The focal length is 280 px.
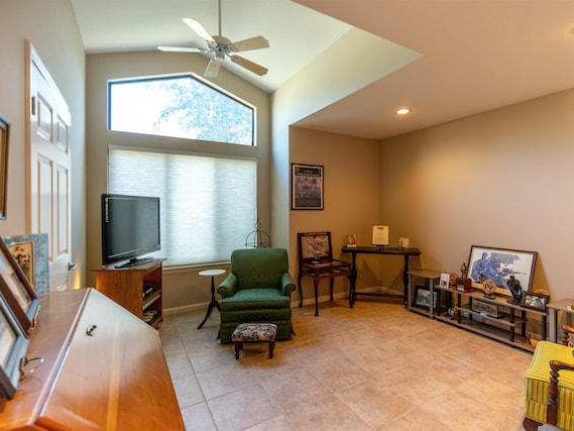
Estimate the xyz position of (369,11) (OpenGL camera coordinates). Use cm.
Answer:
(53, 130, -176)

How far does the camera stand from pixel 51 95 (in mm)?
1952

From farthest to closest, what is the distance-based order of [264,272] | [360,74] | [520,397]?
[264,272] → [360,74] → [520,397]

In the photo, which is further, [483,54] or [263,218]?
[263,218]

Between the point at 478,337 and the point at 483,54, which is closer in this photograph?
the point at 483,54

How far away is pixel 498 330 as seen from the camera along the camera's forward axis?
311 centimetres

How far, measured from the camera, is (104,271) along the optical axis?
2796mm

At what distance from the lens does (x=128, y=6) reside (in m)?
2.77

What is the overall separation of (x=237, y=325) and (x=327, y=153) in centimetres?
282

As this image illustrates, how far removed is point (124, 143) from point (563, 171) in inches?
197

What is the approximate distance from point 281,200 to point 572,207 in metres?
3.35

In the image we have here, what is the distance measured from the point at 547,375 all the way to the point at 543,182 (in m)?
2.17

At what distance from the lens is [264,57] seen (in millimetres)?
3673

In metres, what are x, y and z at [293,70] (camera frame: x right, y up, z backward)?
(0.09, 2.02, -3.88)

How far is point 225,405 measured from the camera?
2056 millimetres

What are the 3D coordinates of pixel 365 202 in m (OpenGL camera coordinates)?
(1.37, 0.22, -4.75)

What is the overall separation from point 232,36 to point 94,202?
2624 mm

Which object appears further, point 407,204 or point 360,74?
point 407,204

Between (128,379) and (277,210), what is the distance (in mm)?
3532

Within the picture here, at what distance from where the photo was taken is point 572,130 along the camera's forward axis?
2.65 m

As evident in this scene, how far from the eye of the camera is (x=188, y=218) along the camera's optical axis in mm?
4060

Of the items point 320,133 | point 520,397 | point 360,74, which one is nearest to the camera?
point 520,397

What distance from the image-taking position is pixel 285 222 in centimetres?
417
